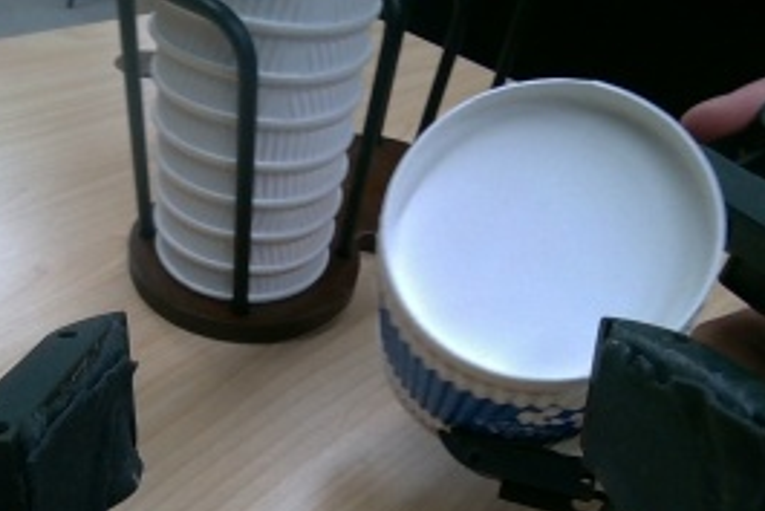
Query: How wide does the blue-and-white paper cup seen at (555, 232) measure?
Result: It measures about 72 millimeters.
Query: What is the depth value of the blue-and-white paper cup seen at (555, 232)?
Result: Roughly 145 millimeters from the viewpoint.
